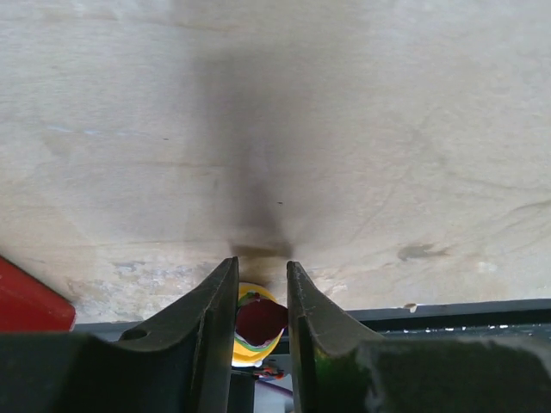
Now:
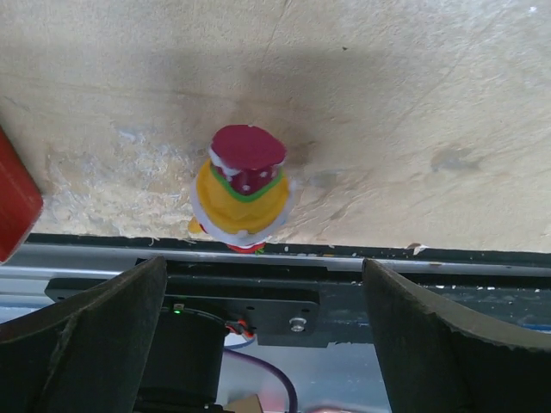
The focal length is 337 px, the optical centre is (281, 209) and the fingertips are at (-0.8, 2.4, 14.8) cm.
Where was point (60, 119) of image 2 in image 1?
[70, 264]
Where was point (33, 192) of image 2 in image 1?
[65, 303]
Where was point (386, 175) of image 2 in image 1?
[359, 267]
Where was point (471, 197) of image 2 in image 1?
[450, 272]
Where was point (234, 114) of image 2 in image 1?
[208, 247]
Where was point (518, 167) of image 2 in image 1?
[487, 249]
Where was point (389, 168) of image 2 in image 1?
[359, 263]
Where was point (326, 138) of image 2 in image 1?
[292, 252]
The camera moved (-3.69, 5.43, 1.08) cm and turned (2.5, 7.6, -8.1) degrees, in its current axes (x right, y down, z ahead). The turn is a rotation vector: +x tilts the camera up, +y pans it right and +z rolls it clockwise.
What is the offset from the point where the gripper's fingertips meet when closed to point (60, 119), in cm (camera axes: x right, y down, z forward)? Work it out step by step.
Match in image 1: (70, 264)
Lens distortion: small
Corrected for the turn = (70, 264) rotated by (-2.5, -7.6, 8.1) degrees = (-8, 249)
Disparity in y = 249 - 119 = 130 px
Pixels from centre = 249 - 209 = 40 px
Depth = (focal length × move down - pixels from centre × move ahead) / disparity = (337 × 5.43 - 40 × 1.08) / 130 = (1829.91 - 43.2) / 130 = 1786.71 / 130 = 13.7 cm
Right of the camera ≈ -9.1 cm
Down from the camera ≈ -3.8 cm
Offset = (right, down, depth) - fingertips = (-9.1, -3.8, 13.7) - (-0.8, 2.4, 14.8) = (-8.3, -6.2, -1.1) cm
Between the fingers? no
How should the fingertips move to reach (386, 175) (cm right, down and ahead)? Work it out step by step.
Match in image 1: (359, 267)
Lens distortion: small
Corrected for the turn = (359, 267) rotated by (-2.5, -7.6, 8.1) degrees = (304, 288)
Disparity in y = 288 - 175 = 113 px
Pixels from centre = 288 - 209 = 79 px
Depth = (focal length × move down - pixels from centre × move ahead) / disparity = (337 × 5.43 - 79 × 1.08) / 113 = (1829.91 - 85.32) / 113 = 1744.59 / 113 = 15.4 cm
Right of the camera = (x - centre x) × depth / focal length = (386 - 281) × 15.4 / 337 = 4.8 cm
Down from the camera = (y - centre y) × depth / focal length = (175 - 209) × 15.4 / 337 = -1.6 cm
Offset = (right, down, depth) - fingertips = (4.8, -1.6, 15.4) - (-0.8, 2.4, 14.8) = (5.6, -4.0, 0.6) cm
Between the fingers? no
